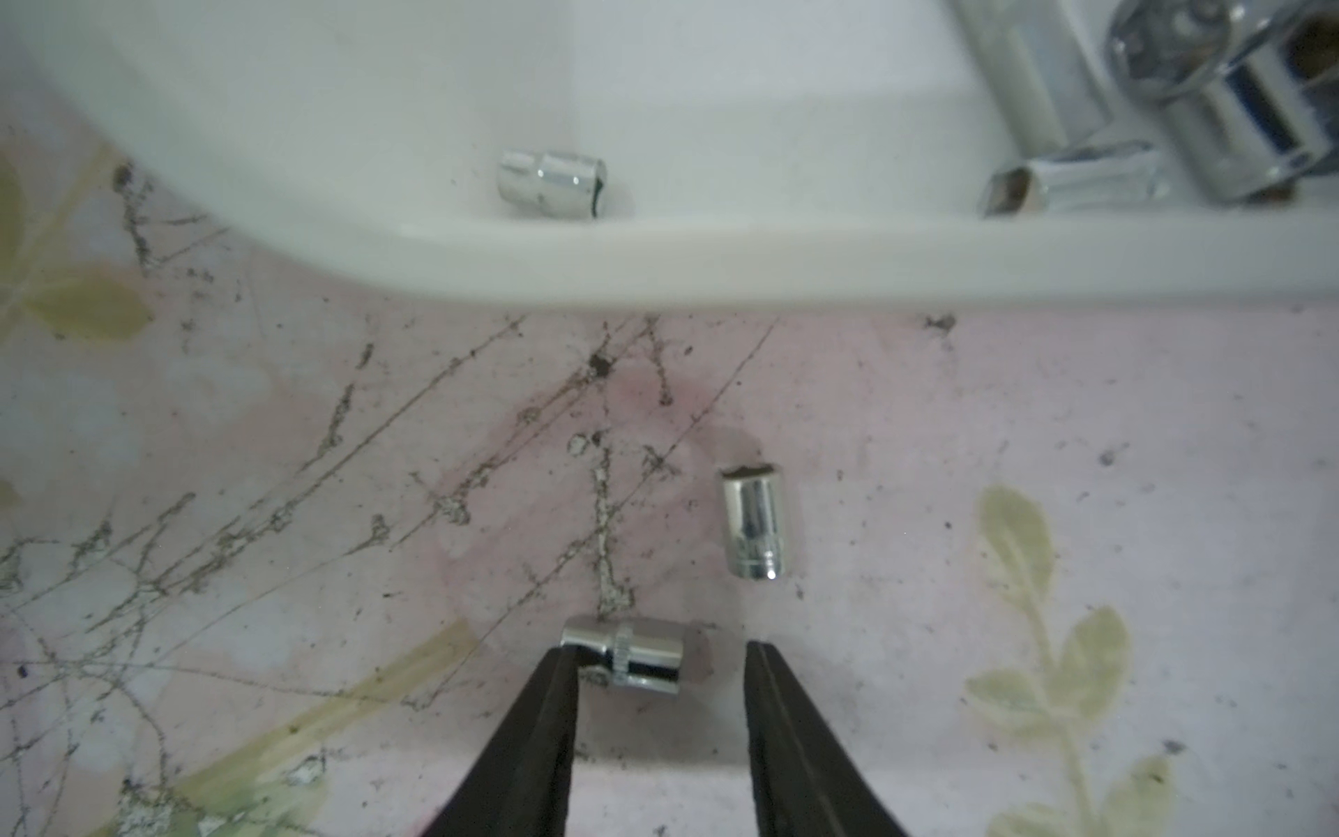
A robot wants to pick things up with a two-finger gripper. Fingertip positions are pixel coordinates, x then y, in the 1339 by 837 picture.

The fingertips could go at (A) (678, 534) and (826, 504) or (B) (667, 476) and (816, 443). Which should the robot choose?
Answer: A

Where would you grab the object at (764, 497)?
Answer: [[665, 519], [833, 506]]

